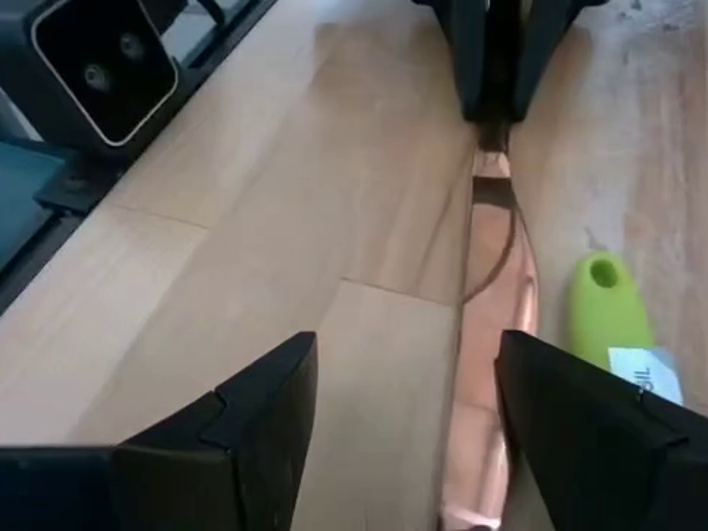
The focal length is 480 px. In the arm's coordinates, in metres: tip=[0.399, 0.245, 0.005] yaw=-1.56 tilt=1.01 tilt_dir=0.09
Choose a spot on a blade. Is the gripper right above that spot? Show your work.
Blade: pixel (487, 354)
Going straight down, the gripper lands at: (410, 369)
Gap right in the image ≈ 0.019 m
Gap up in the image ≈ 0.003 m
Image right, in the arm's axes = (cos(yaw), sin(yaw)) = (cos(-1.56), sin(-1.56)) = (0.011, -1.000)
Image up, in the arm's axes = (-sin(yaw), cos(yaw)) = (1.000, 0.011)
Move = gap right × image right + gap up × image up = 0.019 × (0.011, -1.000) + 0.003 × (1.000, 0.011) = (0.003, -0.019) m
New position = tip + move = (0.399, 0.245) + (0.003, -0.019) = (0.402, 0.226) m
Distance to move = √(0.003² + (-0.019)²) = 0.019 m
Lined up (within 0.02 m)? 0.019 < 0.02, so yes
